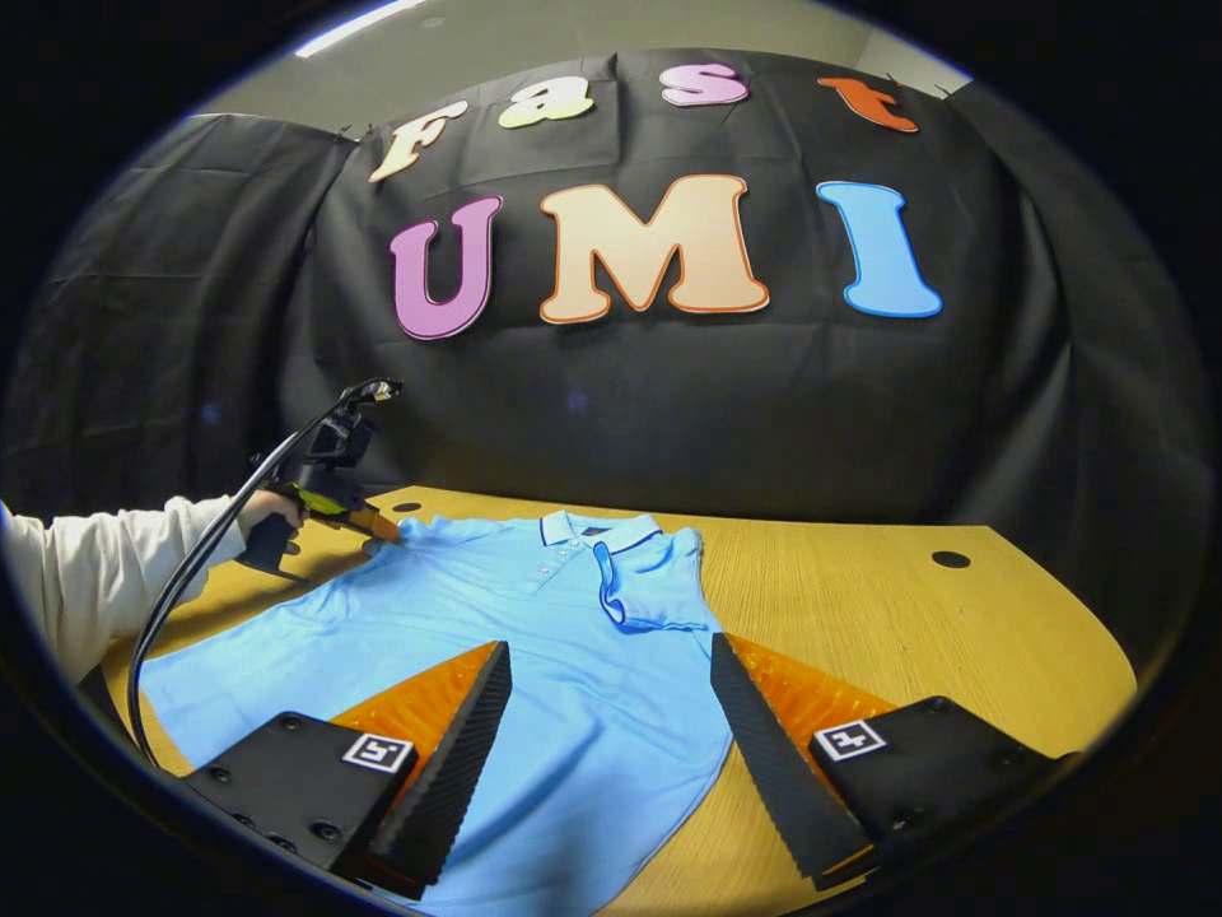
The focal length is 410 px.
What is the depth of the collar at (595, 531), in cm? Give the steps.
Actual span ≈ 14.9 cm
Opposite edges: (539, 528), (652, 535)
Apparent span = sqrt((652 - 539)^2 + (535 - 528)^2) = 113 px
Distance = focal length * actual span / apparent span = 410 * 14.9 / 113 = 54.1 cm
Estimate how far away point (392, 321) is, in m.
0.681
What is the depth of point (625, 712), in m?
0.217
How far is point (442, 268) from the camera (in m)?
0.629
